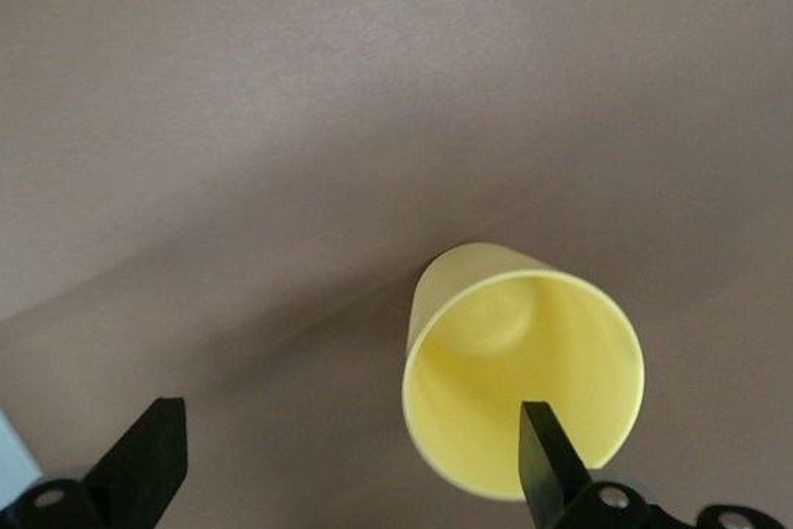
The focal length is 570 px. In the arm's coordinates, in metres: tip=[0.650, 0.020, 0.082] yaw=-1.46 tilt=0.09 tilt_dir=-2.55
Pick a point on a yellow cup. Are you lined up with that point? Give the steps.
Yellow cup: at (508, 329)
Going straight down, the gripper lands at: (359, 299)
Error right in the picture ≈ 0.068 m
Error up in the picture ≈ -0.017 m
Picture right, in the arm's axes = (cos(yaw), sin(yaw)) = (cos(-1.46), sin(-1.46)) = (0.111, -0.994)
Picture up, in the arm's axes = (-sin(yaw), cos(yaw)) = (0.994, 0.111)
Move = error right × picture right + error up × picture up = 0.068 × (0.111, -0.994) + (-0.017) × (0.994, 0.111) = (-0.009, -0.069) m
Goal = tip + move = (0.650, 0.020) + (-0.009, -0.069) = (0.641, -0.049) m
Distance to move = √((-0.009)² + (-0.069)²) = 0.070 m
Lined up (within 0.02 m)? 0.070 ≥ 0.02, so no
